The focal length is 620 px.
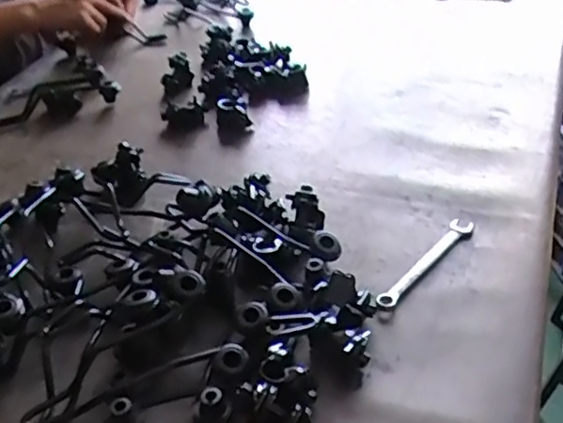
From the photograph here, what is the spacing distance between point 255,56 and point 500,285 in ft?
1.871

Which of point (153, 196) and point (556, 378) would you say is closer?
point (153, 196)

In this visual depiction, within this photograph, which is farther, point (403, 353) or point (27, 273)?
point (27, 273)

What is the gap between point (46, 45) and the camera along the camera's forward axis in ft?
4.069

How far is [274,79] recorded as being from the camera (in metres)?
0.965

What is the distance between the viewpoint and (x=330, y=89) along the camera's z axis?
178.3cm

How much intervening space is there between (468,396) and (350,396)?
0.350 feet

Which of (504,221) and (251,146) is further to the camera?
(251,146)

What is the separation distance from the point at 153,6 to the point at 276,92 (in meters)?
0.432

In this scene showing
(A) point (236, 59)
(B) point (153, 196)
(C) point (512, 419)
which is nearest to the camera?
(C) point (512, 419)

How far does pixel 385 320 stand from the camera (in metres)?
0.628

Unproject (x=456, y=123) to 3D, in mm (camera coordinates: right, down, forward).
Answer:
(256, -129, 907)

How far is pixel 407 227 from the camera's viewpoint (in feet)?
2.438

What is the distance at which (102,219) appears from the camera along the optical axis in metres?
0.723

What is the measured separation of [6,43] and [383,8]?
30.33 inches

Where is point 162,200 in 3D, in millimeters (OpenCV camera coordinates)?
(-152, -14, 787)

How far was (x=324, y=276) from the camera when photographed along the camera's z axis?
25.04 inches

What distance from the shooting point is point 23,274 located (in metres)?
0.648

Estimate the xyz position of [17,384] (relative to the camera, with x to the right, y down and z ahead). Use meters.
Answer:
(-0.247, 0.162, 0.578)

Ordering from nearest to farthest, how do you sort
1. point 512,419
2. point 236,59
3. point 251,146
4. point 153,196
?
point 512,419, point 153,196, point 251,146, point 236,59

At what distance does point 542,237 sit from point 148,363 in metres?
0.467

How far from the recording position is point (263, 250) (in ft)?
2.213

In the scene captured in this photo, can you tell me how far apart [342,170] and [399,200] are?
8.5 cm
